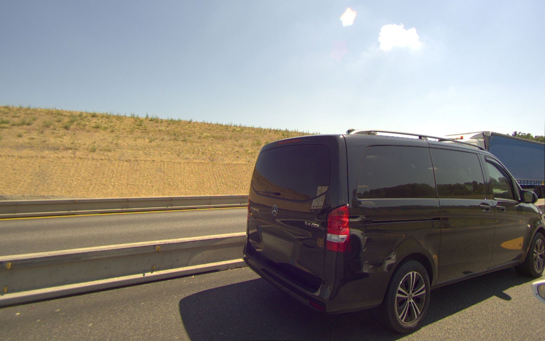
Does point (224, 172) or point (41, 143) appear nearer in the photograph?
point (224, 172)

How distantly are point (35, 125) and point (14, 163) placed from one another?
13.2 metres

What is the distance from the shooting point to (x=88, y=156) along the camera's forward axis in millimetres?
32293

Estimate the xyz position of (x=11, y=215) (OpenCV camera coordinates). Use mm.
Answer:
(-7976, 1244, 8479)

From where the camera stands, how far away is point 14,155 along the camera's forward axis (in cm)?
2902

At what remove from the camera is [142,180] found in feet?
103

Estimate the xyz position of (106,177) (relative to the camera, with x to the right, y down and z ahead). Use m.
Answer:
(-18.17, 0.48, 30.11)

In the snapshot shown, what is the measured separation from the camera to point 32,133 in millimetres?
36357

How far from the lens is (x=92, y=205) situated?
9.45 metres

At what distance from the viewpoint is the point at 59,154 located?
31026 millimetres

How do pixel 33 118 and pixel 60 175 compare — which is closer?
pixel 60 175

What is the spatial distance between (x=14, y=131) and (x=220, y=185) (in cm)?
4732

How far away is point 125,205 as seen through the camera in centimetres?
995

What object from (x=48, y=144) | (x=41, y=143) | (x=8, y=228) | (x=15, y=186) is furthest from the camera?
(x=41, y=143)

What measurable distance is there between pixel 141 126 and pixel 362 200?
50.1 metres

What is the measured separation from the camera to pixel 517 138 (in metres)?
19.0

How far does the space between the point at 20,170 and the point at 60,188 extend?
474cm

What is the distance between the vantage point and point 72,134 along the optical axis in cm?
3875

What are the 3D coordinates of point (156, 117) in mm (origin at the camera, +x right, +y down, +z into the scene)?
(-21197, -9436, 50091)

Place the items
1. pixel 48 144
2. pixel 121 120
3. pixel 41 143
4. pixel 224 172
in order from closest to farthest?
pixel 224 172 < pixel 48 144 < pixel 41 143 < pixel 121 120

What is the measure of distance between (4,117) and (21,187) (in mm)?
18460

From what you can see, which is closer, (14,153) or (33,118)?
(14,153)

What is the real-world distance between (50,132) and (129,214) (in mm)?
38979
